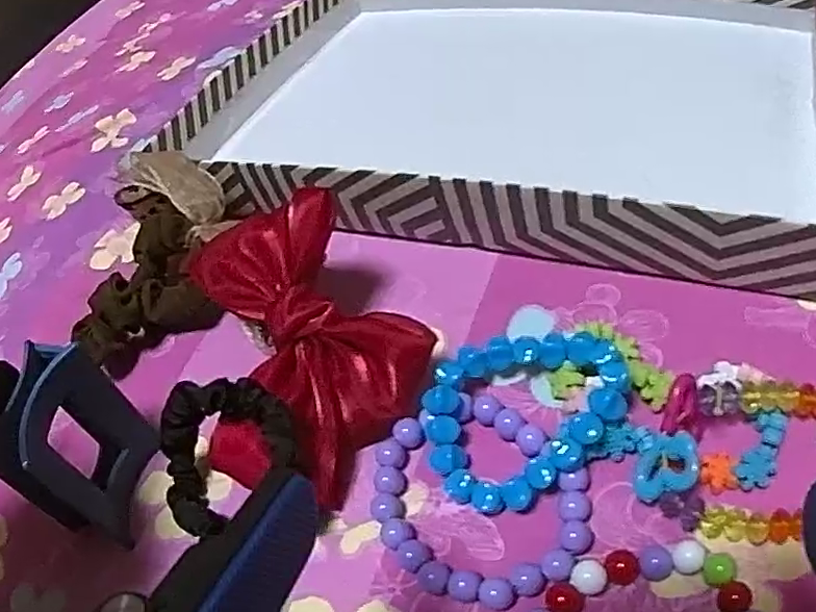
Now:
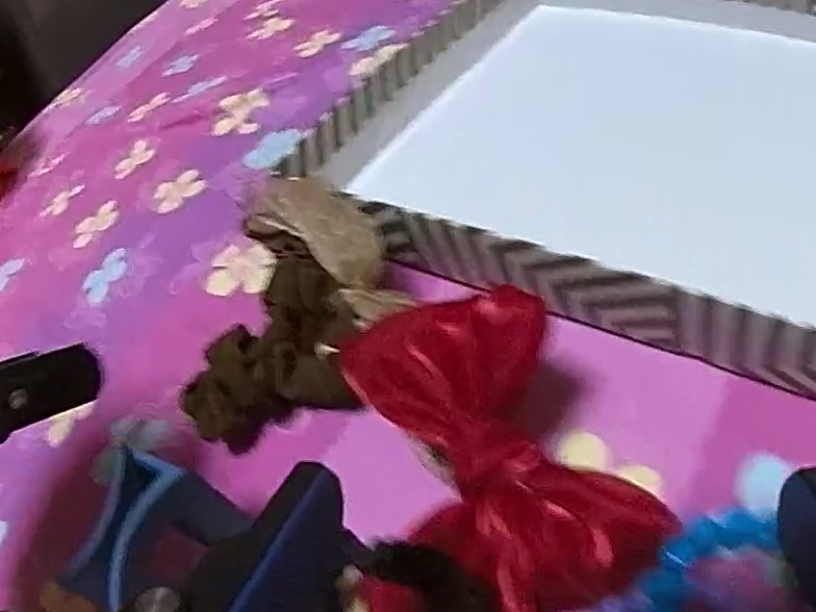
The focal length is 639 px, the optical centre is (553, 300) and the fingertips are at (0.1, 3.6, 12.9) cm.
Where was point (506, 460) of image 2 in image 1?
[311, 318]
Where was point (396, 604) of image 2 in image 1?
[228, 444]
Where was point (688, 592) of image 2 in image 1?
[461, 404]
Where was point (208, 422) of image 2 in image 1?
[93, 348]
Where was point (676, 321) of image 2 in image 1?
[442, 210]
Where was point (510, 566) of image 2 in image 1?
[315, 399]
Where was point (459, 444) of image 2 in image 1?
[275, 313]
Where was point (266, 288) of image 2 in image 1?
[135, 242]
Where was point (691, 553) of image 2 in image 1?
[460, 372]
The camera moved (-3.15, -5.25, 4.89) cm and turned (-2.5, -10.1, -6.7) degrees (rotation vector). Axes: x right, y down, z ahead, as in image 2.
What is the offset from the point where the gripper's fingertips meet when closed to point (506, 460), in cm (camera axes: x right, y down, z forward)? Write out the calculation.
In image 1: (311, 318)
Lens distortion: small
Without the rotation = (311, 318) rotated by (2.5, 10.1, 6.7) degrees = (434, 269)
Disparity in y = 269 - 460 = -191 px
Pixels from centre = 269 - 300 = -31 px
Depth = (focal length * move down - pixels from centre * move ahead) / disparity = (639 * (-5.25) - (-31) * 4.89) / (-191) = (-3354.75 - (-151.59)) / (-191) = -3203.16 / (-191) = 16.8 cm
Right of the camera = (x - centre x) * depth / focal length = (506 - 553) * 16.8 / 639 = -1.2 cm
Down from the camera = (y - centre y) * depth / focal length = (460 - 300) * 16.8 / 639 = 4.2 cm
Offset = (right, down, depth) - fingertips = (-1.2, 4.2, 16.8) - (0.1, 3.6, 12.9) = (-1.3, 0.6, 3.9) cm
Is that point where the fingertips would close? no
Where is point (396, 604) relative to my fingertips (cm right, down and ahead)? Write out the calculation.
In image 1: (228, 444)
Lens distortion: too large to triangulate
Depth: about 14.5 cm
Right of the camera: about -4.0 cm
Down from the camera: about 7.7 cm
Offset = (right, down, depth) - fingertips = (-4.0, 7.7, 14.5) - (0.1, 3.6, 12.9) = (-4.1, 4.1, 1.6) cm
Is that point where the fingertips would close? no
